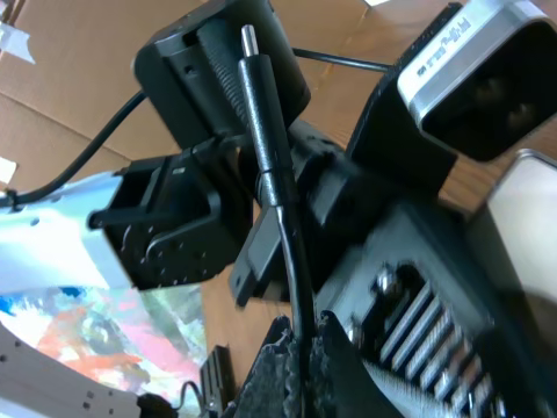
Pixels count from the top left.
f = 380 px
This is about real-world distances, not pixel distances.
the spot at pixel 544,63 → the spot at pixel 500,253 length: 0.053 m
depth to the spot at pixel 491,72: 0.099 m
distance the spot at pixel 491,72 to the spot at pixel 339,91: 0.746 m
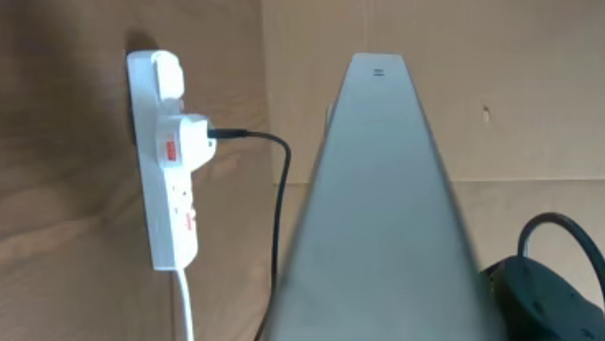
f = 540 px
the spot at pixel 518,223 → the spot at pixel 517,121 length: 0.170 m
depth to the spot at pixel 214,294: 0.680 m
distance the spot at pixel 471,213 to the spot at pixel 35,173: 0.684 m
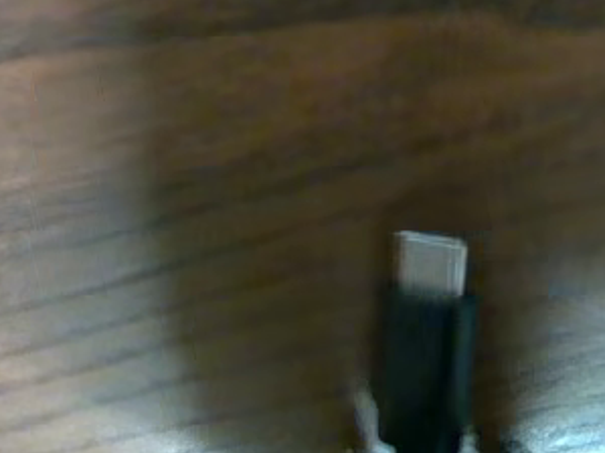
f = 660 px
the spot at pixel 47,7 → the spot at pixel 181,284 length: 0.037 m
depth to the spot at pixel 537,211: 0.082 m
distance the spot at pixel 15,197 to the spot at pixel 118,138: 0.016 m
